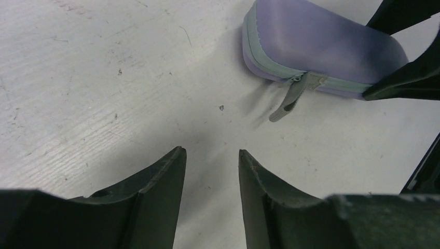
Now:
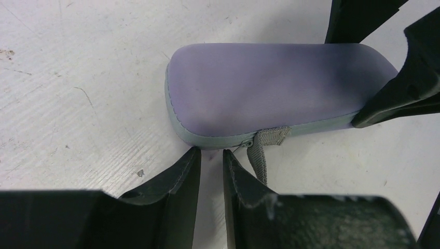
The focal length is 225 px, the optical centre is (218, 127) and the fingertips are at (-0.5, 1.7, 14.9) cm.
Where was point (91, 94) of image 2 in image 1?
[191, 35]
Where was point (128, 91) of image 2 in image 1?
[218, 40]
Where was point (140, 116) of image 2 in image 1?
[224, 63]
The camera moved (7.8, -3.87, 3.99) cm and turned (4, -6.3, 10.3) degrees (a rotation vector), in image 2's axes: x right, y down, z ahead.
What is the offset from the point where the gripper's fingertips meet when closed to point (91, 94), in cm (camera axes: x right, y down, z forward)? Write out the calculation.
Match in image 1: (191, 35)
Lens distortion: small
With the camera's turn undone = (191, 35) rotated by (-4, 6.3, -10.3) degrees = (202, 58)
Parallax in x = 202 - 91 = 111 px
Pixels from centre = 202 - 218 = -16 px
Depth = (focal length * move right - pixels from centre * move ahead) / parallax = (225 * 7.8 - (-16) * 3.99) / 111 = (1755 - (-63.84)) / 111 = 1818.84 / 111 = 16.4 cm
Right of the camera = (x - centre x) * depth / focal length = (91 - 218) * 16.4 / 225 = -9.3 cm
Down from the camera = (y - centre y) * depth / focal length = (94 - 127) * 16.4 / 225 = -2.4 cm
Offset = (right, down, depth) - fingertips = (-9.3, -2.4, 16.4) - (-0.5, 1.7, 14.9) = (-8.8, -4.1, 1.5) cm
If I closed now, would that point be between the fingertips? no
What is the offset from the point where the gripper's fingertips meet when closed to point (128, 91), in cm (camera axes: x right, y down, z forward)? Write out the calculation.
Match in image 1: (218, 40)
Lens distortion: small
With the camera's turn undone = (218, 40) rotated by (-4, 6.3, -10.3) degrees = (229, 57)
Parallax in x = 229 - 128 = 101 px
Pixels from centre = 229 - 218 = 11 px
Depth = (focal length * move right - pixels from centre * move ahead) / parallax = (225 * 7.8 - 11 * 3.99) / 101 = (1755 - 43.89) / 101 = 1711.11 / 101 = 16.9 cm
Right of the camera = (x - centre x) * depth / focal length = (128 - 218) * 16.9 / 225 = -6.8 cm
Down from the camera = (y - centre y) * depth / focal length = (91 - 127) * 16.9 / 225 = -2.7 cm
Offset = (right, down, depth) - fingertips = (-6.8, -2.7, 16.9) - (-0.5, 1.7, 14.9) = (-6.3, -4.4, 2.0) cm
If I closed now, would that point be between the fingertips? no
